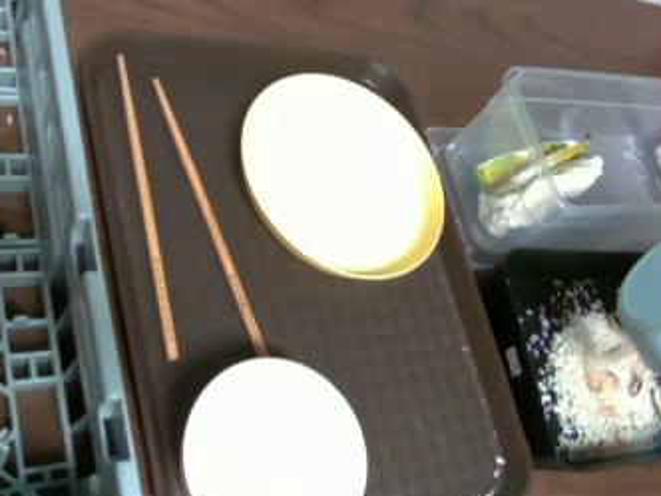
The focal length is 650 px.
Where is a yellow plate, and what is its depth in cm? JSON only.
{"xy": [339, 164], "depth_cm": 53.9}
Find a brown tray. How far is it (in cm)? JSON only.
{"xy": [391, 337], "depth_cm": 50.6}
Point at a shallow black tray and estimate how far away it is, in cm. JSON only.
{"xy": [520, 287], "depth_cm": 57.7}
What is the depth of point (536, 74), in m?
0.536
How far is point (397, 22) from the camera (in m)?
0.644
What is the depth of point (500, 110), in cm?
52.8
